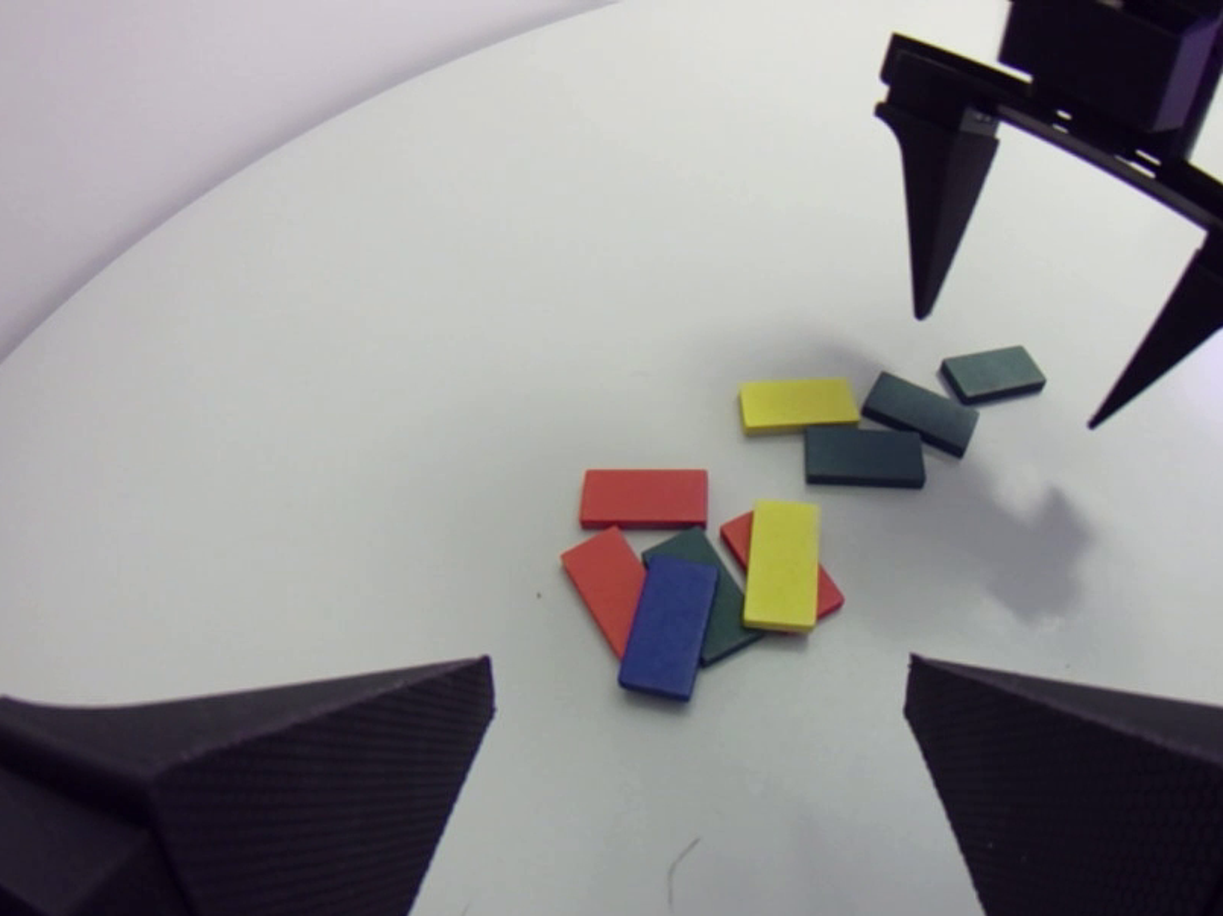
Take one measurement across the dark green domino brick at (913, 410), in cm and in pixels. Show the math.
Physical size ≈ 4.1 cm
Endpoints: (870, 391), (969, 435)
Size in pixels = √((969 - 870)² + (435 - 391)²) = 108 px
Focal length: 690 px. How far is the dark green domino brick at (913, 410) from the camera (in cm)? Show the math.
Distance = focal length × physical size / size in pixels = 690 × 4.1 / 108 = 26.2 cm
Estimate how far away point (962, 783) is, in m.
0.09
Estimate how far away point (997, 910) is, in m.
0.08
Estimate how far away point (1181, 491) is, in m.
0.23
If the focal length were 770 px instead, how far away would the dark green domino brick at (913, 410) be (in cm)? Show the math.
Distance = focal length × physical size / size in pixels = 770 × 4.1 / 108 = 29.2 cm
